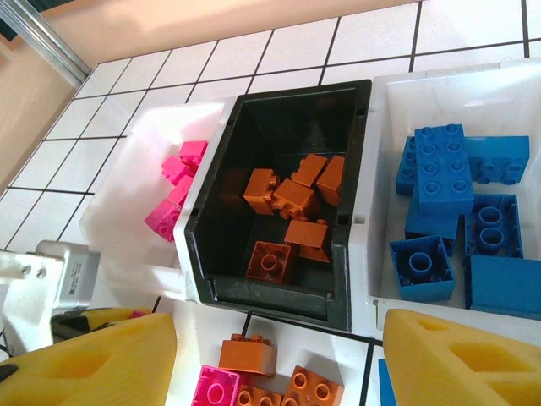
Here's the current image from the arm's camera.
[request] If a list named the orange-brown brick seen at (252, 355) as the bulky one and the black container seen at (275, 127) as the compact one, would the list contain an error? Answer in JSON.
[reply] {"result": "yes"}
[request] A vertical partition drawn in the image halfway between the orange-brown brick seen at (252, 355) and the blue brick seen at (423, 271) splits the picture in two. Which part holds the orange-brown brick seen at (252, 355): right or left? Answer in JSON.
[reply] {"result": "left"}
